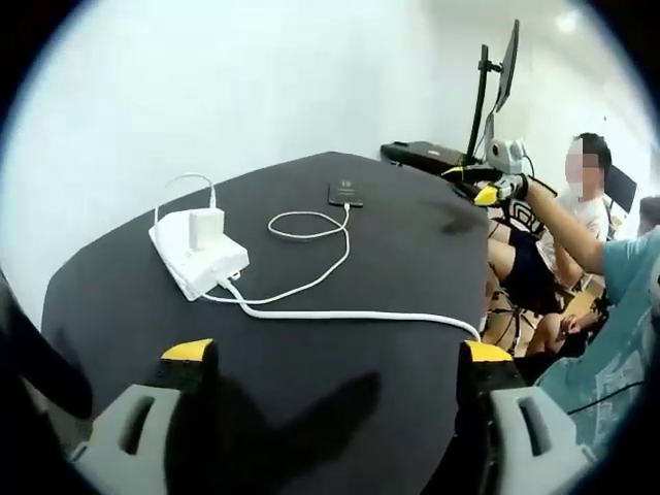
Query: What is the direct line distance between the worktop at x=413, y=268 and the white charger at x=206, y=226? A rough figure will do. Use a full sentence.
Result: A string stretched from the worktop at x=413, y=268 to the white charger at x=206, y=226 would measure 11 inches.
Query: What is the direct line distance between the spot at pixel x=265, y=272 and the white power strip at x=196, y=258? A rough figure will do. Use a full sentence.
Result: A string stretched from the spot at pixel x=265, y=272 to the white power strip at x=196, y=258 would measure 4 inches.
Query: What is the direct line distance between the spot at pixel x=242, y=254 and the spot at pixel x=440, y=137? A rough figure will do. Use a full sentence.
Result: A string stretched from the spot at pixel x=242, y=254 to the spot at pixel x=440, y=137 would measure 92 inches.
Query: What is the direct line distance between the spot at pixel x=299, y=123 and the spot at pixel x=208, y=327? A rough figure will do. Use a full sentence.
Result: A string stretched from the spot at pixel x=299, y=123 to the spot at pixel x=208, y=327 would measure 29 inches.
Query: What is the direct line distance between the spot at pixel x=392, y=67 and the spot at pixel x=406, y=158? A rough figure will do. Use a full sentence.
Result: A string stretched from the spot at pixel x=392, y=67 to the spot at pixel x=406, y=158 would measure 25 inches.
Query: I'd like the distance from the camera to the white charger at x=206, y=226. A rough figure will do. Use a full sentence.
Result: Measured from the camera, the white charger at x=206, y=226 is 9 inches away.
